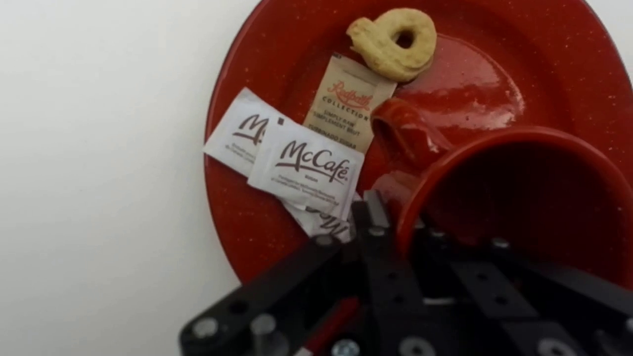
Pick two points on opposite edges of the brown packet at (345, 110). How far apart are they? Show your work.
Physical size: about 4.7 cm
Edges: (333, 139), (365, 67)
Apparent size = sqrt((365 - 333)^2 + (139 - 67)^2) = 79 px
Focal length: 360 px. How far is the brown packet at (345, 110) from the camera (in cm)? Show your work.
Depth = focal length * physical size / apparent size = 360 * 4.7 / 79 = 21.4 cm
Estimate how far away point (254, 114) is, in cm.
19.7
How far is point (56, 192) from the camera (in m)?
0.201
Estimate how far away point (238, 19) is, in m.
0.211
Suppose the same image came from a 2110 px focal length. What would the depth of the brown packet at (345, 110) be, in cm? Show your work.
Depth = focal length * physical size / apparent size = 2110 * 4.7 / 79 = 125.5 cm
